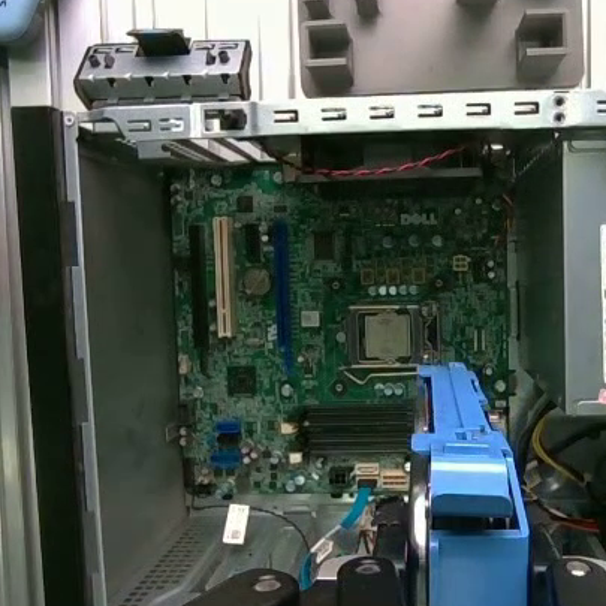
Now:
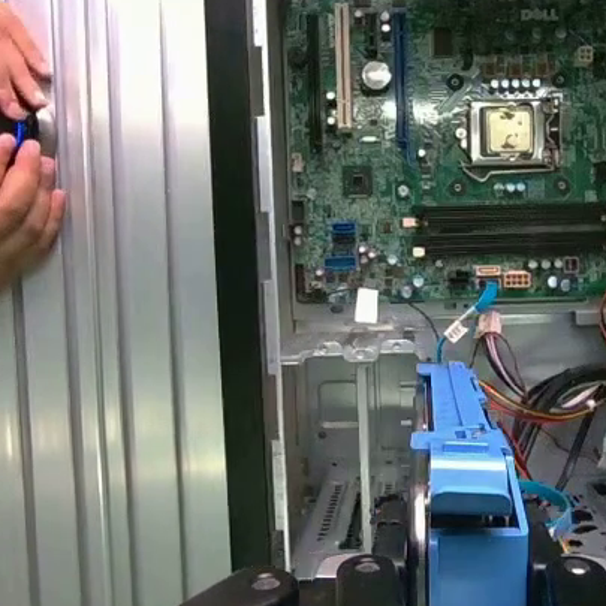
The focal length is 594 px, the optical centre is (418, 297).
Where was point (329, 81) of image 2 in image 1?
[212, 286]
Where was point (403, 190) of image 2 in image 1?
[286, 390]
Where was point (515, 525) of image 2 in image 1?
on the gripper
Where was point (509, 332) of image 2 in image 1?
hidden
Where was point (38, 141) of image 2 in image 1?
out of view
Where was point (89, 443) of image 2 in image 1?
out of view
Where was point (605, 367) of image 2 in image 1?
hidden
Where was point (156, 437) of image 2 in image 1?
out of view
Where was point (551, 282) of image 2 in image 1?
hidden
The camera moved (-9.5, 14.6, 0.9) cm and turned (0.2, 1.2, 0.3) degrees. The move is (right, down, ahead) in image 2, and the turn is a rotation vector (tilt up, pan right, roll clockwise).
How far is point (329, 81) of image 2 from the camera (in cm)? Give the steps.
Same point in image 1: (212, 286)
Lens distortion: small
Corrected for the turn = (212, 286) rotated by (-0.2, -1.2, -0.3) degrees = (198, 289)
Parallax in y = 289 - 81 = 208 px
Pixels from centre = 289 - 297 = -8 px
Depth = (focal length * move down - pixels from centre * move ahead) / parallax = (594 * 14.6 - (-8) * 0.9) / 208 = (8672.4 - (-7.2)) / 208 = 8679.6 / 208 = 41.7 cm
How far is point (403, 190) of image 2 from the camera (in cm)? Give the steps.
Same point in image 1: (286, 390)
Lens distortion: small
Corrected for the turn = (286, 390) rotated by (-0.2, -1.2, -0.3) degrees = (273, 393)
Parallax in y = 393 - 190 = 203 px
Pixels from centre = 393 - 297 = 96 px
Depth = (focal length * move down - pixels from centre * move ahead) / parallax = (594 * 14.6 - 96 * 0.9) / 203 = (8672.4 - 86.4) / 203 = 8586 / 203 = 42.3 cm
